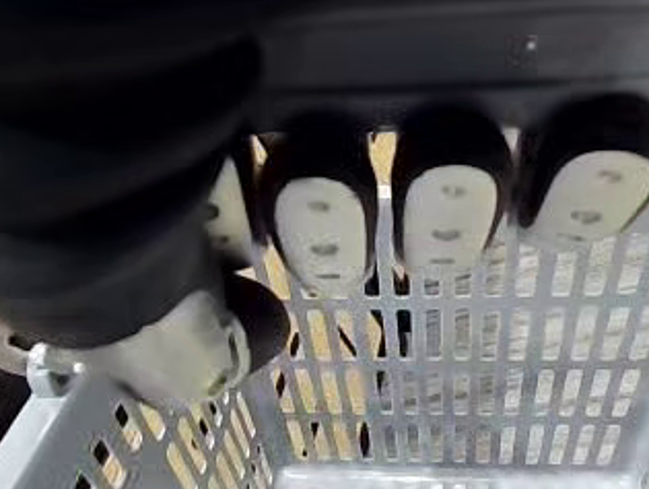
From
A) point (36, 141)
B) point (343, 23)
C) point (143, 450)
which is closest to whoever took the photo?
point (36, 141)

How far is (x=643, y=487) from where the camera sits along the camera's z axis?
1.045 ft

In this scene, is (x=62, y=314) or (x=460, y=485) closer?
(x=62, y=314)

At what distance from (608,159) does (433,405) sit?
27.6 centimetres

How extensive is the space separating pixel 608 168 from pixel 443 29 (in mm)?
26

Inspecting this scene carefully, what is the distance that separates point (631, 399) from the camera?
1.025 feet

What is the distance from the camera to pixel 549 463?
1.128ft

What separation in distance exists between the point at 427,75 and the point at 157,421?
0.684 feet

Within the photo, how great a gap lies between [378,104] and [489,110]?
14 millimetres

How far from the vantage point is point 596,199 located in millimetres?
81

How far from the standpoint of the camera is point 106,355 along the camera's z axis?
0.254ft

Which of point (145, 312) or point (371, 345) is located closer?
point (145, 312)

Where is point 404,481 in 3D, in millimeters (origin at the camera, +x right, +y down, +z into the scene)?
(47, 139, 356)

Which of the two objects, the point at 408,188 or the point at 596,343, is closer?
the point at 408,188

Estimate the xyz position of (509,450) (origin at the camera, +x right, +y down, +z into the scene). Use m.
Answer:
(0.110, 0.122, 0.361)

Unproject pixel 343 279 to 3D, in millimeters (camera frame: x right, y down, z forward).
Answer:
(3, 6, 97)

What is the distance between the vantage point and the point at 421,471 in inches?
14.12

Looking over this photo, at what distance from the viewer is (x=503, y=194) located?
0.260ft

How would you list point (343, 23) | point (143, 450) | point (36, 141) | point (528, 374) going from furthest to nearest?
1. point (528, 374)
2. point (143, 450)
3. point (343, 23)
4. point (36, 141)

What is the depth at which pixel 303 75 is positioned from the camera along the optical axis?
0.252 ft

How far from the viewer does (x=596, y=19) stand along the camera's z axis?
0.069 meters

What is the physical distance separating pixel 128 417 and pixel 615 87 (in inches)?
7.96
